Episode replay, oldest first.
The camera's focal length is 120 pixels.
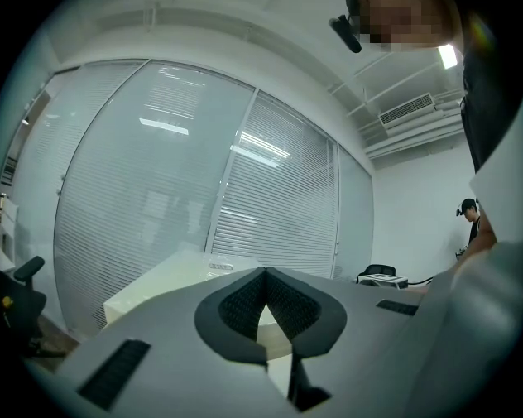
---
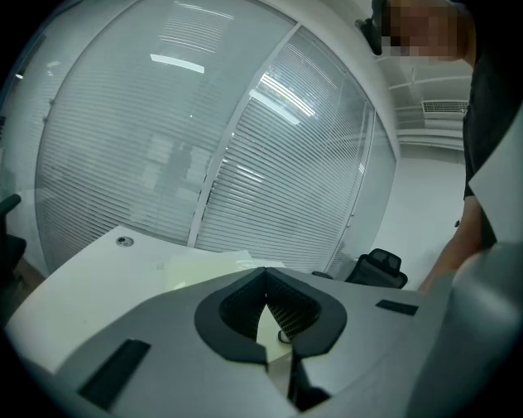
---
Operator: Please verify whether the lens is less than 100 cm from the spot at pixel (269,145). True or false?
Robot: True.
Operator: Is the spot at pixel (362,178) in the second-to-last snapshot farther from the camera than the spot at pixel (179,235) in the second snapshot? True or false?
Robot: True.
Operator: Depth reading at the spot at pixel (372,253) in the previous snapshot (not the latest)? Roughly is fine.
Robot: 136 cm.
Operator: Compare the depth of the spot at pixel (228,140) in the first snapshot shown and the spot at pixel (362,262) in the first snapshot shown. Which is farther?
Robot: The spot at pixel (362,262) in the first snapshot shown.
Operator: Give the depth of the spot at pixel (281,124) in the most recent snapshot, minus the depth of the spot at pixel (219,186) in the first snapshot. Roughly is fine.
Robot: -14 cm.
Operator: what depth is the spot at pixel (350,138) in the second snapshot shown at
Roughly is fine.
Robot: 72 cm.
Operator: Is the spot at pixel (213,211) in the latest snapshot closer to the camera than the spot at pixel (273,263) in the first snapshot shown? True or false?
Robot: True.
